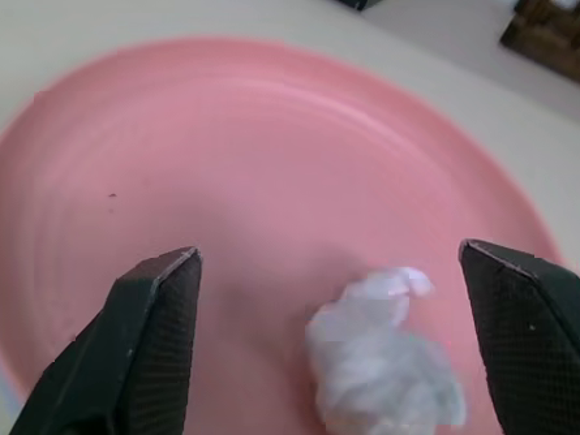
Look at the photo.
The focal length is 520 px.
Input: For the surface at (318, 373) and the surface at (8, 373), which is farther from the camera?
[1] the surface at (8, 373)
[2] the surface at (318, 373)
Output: 2
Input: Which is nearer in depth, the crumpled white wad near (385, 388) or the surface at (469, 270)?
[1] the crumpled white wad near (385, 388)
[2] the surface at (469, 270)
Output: 2
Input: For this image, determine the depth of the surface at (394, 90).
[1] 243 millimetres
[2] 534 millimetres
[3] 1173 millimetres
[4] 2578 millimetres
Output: 1
